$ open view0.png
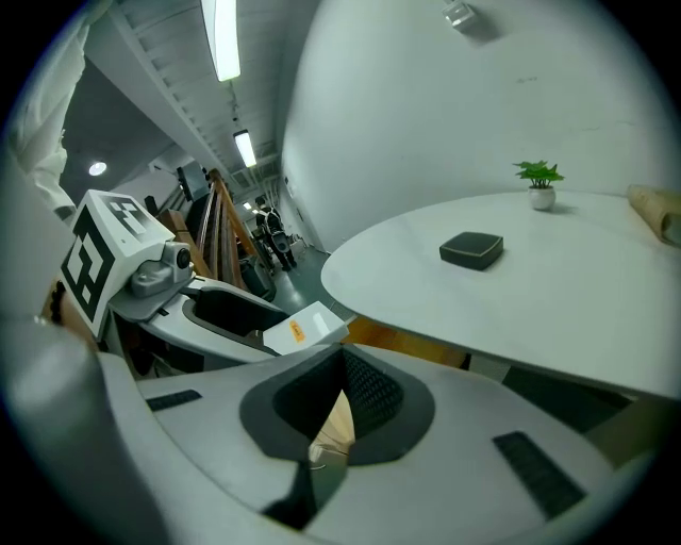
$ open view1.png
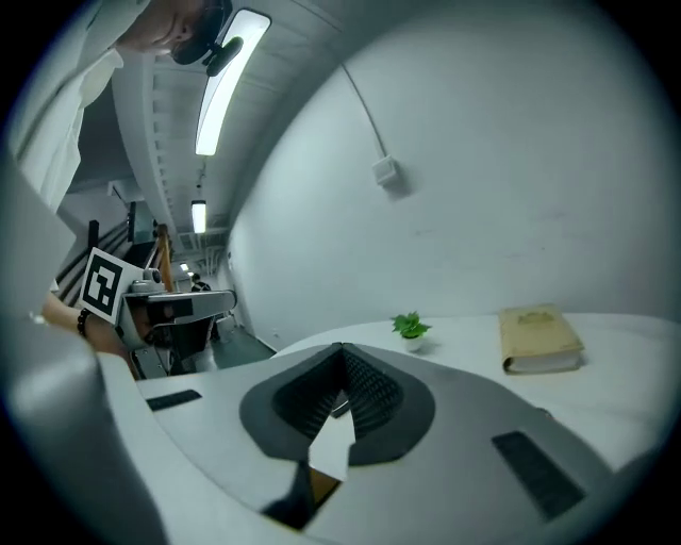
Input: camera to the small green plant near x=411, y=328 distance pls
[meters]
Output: Around 0.400 metres
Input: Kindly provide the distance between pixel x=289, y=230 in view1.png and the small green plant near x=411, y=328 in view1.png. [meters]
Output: Around 1.111 metres
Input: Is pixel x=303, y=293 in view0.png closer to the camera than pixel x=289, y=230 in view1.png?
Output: No
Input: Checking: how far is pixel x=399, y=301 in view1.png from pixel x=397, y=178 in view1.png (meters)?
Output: Around 0.517 metres
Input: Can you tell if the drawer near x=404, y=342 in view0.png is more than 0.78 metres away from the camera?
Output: No
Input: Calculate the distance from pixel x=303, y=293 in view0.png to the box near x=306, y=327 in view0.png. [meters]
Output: Around 2.480 metres
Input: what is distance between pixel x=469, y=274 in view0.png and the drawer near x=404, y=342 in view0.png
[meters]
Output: Around 0.259 metres
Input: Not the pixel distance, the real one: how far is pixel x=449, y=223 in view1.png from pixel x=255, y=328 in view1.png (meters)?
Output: Around 3.348 metres
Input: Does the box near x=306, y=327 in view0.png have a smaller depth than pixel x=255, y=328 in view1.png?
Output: Yes
